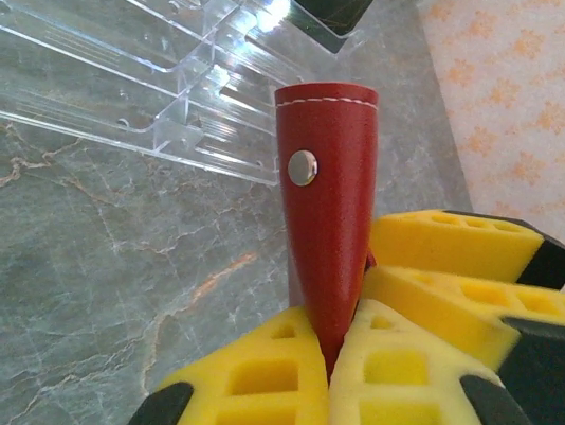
How long is the red cover seen at <325, 119> from one end to the other? Report lengths in inches. A rough figure will do.
=> 2
